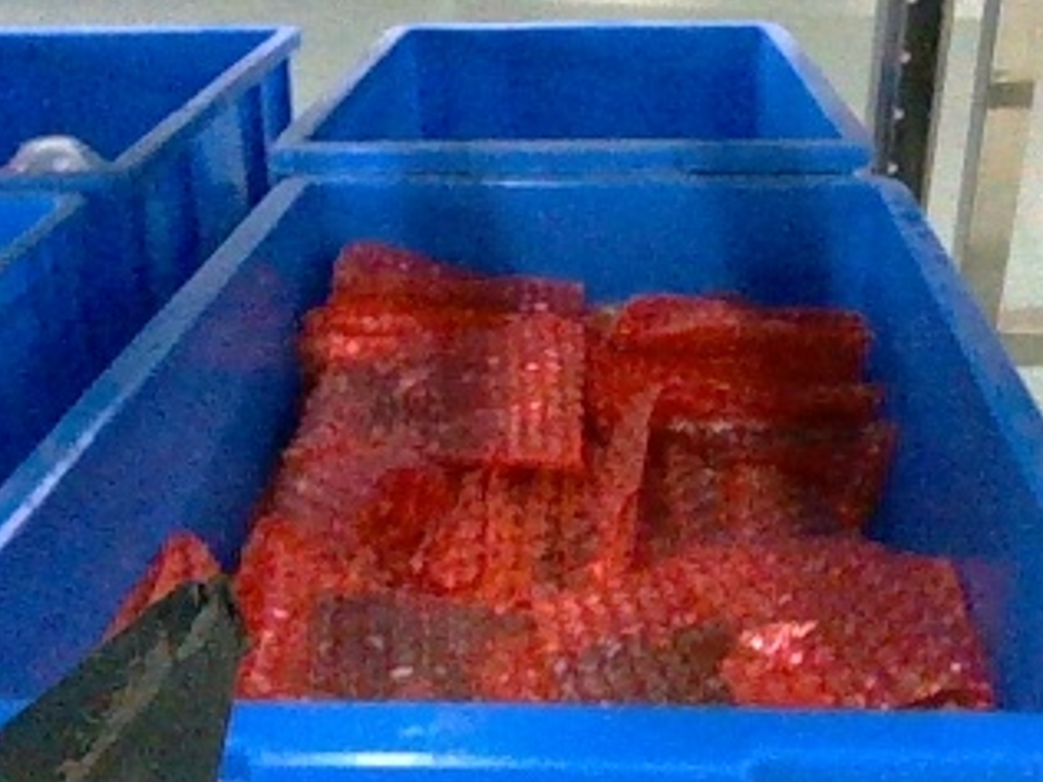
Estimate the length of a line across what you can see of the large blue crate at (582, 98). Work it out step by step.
Physical span ≈ 34.6 cm
Edge pixels: (321, 101), (836, 97)
Span in the image = √((836 - 321)² + (101 - 97)²) = 515 px
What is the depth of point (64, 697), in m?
0.081
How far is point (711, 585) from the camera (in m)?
0.483
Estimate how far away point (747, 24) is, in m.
1.180
